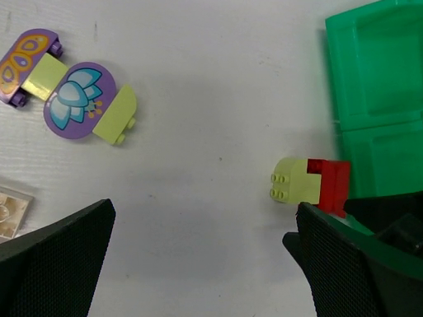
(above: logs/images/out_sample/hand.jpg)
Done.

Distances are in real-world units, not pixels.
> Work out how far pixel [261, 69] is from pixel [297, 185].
Around 12.7 cm.
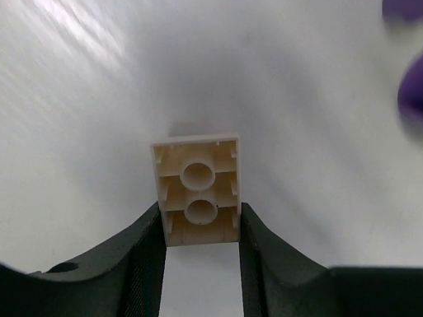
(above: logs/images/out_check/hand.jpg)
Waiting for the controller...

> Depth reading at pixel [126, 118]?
Around 13.0 cm.
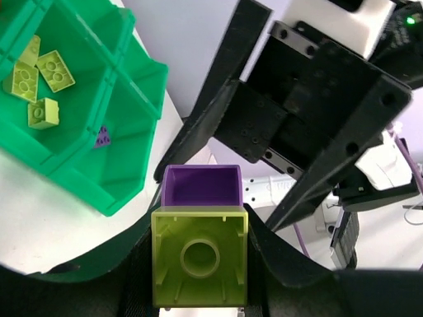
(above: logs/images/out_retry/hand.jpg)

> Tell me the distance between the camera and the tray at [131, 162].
Around 50.5 cm.
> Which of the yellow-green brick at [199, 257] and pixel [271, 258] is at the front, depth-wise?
Pixel [271, 258].
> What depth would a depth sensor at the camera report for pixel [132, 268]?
Around 8.2 cm.
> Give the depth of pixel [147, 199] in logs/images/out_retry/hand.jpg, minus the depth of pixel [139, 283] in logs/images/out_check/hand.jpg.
52.9 cm.
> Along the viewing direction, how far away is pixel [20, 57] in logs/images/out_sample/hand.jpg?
Around 23.3 cm.
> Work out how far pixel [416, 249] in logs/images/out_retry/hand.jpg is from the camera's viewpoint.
Around 116.8 cm.
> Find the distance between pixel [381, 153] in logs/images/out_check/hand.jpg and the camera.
Around 14.6 cm.
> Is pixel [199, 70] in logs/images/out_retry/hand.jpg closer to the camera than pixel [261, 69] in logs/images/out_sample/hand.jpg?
No.
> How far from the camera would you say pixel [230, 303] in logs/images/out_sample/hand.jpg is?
Around 33.6 cm.
